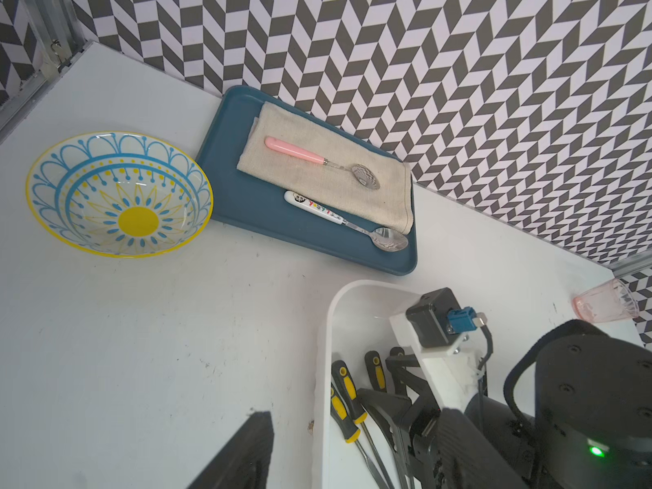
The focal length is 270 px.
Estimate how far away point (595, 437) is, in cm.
12.2
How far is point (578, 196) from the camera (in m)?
0.560
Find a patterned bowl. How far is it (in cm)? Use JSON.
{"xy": [120, 196], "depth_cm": 28.1}
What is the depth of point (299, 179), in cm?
37.5
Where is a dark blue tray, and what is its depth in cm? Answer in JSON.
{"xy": [250, 206], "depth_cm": 34.6}
